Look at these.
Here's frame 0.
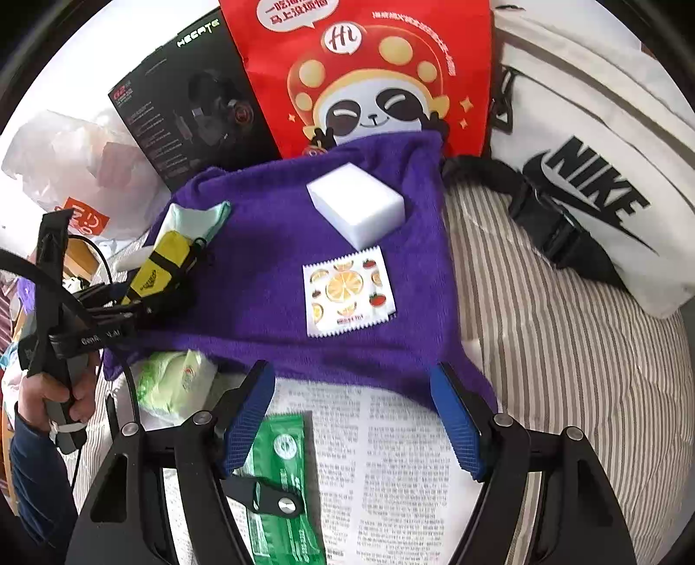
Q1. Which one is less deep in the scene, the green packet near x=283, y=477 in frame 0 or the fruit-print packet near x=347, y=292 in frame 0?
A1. the green packet

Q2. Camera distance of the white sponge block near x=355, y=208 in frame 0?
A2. 0.198 m

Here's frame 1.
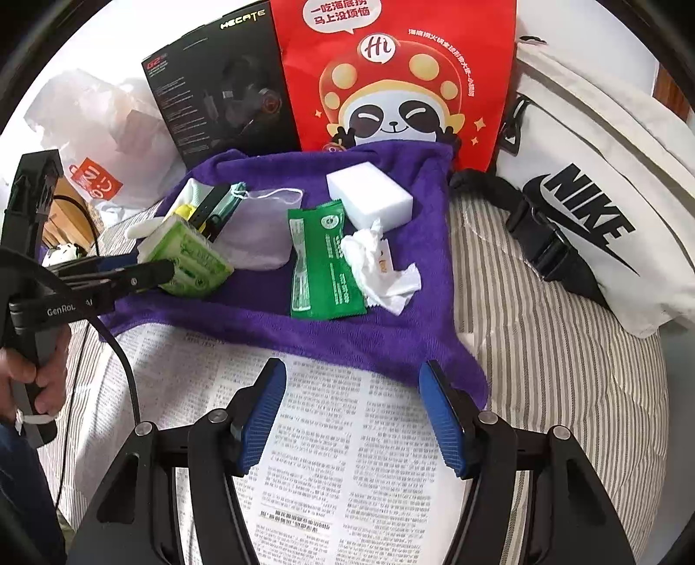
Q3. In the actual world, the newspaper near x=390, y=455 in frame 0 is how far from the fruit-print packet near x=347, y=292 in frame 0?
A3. 0.116 m

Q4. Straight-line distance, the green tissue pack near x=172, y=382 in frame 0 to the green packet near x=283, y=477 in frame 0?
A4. 0.099 m

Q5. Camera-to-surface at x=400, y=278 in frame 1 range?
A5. 0.197 m

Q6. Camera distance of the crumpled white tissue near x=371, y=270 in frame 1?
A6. 0.186 m

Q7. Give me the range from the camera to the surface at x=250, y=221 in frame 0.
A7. 0.265 m

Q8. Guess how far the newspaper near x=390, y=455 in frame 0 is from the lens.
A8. 0.140 m

